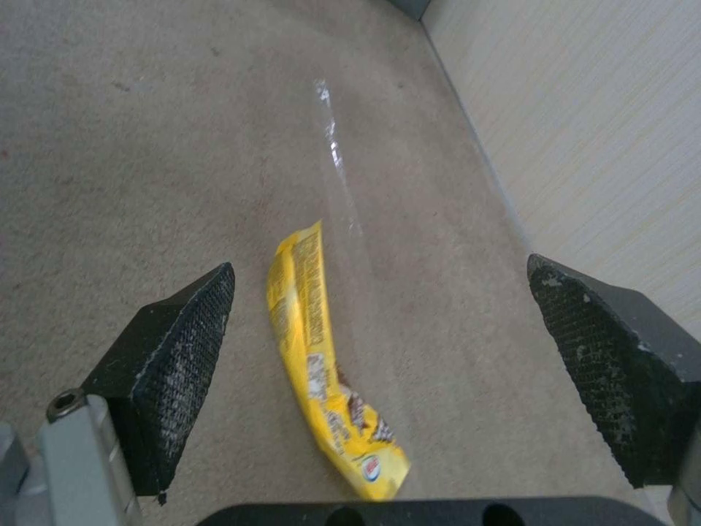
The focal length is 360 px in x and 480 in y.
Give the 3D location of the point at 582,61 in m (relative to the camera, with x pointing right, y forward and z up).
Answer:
(0.390, 0.592, 0.256)

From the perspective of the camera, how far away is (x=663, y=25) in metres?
0.49

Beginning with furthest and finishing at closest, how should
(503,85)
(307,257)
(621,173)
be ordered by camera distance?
(503,85), (621,173), (307,257)

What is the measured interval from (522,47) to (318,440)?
2.312 ft

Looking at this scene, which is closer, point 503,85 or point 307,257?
point 307,257

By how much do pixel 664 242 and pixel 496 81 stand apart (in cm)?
40.4

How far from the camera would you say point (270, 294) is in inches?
11.97

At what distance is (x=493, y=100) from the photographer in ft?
2.52

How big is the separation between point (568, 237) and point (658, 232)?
0.13 meters

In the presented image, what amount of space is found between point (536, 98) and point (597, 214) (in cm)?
20.9

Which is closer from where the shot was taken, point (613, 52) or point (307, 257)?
point (307, 257)

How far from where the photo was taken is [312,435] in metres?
0.27

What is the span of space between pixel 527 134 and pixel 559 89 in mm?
81

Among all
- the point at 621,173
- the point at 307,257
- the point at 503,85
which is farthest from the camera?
the point at 503,85

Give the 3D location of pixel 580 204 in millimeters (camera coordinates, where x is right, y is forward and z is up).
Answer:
(391, 599, 77)

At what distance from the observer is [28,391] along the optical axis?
192 millimetres

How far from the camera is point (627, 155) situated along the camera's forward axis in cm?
53.2

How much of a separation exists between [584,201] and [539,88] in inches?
7.52

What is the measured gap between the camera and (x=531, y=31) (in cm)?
67.9

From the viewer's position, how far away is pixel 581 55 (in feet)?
1.94

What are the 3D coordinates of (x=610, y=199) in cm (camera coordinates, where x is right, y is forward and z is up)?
(40.9, 55.5, 7.6)

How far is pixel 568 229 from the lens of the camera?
2.033 ft

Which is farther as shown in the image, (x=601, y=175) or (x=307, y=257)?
(x=601, y=175)
